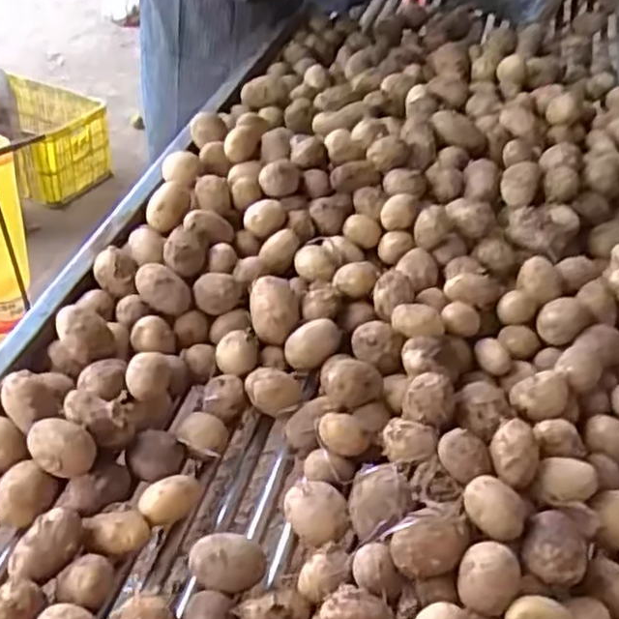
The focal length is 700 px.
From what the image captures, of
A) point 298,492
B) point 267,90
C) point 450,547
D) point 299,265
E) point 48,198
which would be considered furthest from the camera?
point 48,198

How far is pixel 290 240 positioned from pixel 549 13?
1.059 m

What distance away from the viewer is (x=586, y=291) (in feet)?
2.924

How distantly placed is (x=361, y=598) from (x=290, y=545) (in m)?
0.116

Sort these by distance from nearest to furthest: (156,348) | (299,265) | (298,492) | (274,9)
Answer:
(298,492) → (156,348) → (299,265) → (274,9)

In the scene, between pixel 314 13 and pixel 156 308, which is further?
pixel 314 13

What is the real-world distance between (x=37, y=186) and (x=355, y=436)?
2341 millimetres

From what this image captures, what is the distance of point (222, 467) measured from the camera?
757mm

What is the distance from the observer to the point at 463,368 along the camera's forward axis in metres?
0.819

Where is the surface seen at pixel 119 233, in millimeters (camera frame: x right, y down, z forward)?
(-255, -102, 933)

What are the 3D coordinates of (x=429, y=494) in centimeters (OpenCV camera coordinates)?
(11.3, 17.6, 66.9)

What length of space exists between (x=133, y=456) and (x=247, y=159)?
50.0 cm

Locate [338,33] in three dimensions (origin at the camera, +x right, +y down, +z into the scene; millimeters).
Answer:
(61, -607, 1560)

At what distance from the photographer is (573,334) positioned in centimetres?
83.7

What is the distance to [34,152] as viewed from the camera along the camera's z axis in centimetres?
258.8

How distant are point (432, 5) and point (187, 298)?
122.0 centimetres

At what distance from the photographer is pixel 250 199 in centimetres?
98.8

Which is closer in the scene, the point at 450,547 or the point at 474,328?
the point at 450,547

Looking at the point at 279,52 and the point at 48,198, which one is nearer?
the point at 279,52

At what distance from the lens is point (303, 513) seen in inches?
26.67

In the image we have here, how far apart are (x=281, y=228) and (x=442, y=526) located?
0.469m

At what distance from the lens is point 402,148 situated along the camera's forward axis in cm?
96.3

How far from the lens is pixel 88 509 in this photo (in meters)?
0.667
